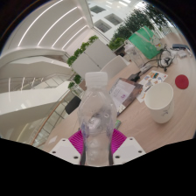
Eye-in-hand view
### How far are the white paper cup located at column 161, row 102 and the surface at column 114, row 70 from each other (m)?
Around 0.84 metres

### What's the z-distance of the surface at column 114, row 70 from the camera (m)?
Around 0.93 metres

### The surface at column 94, row 45 is how far from the camera (m)?
Around 2.30 metres

### Quick one: depth of the white paper cup located at column 161, row 102 (m)?
Around 0.17 metres

### What's the camera's distance to the surface at column 151, row 63 (m)?
Around 0.42 metres

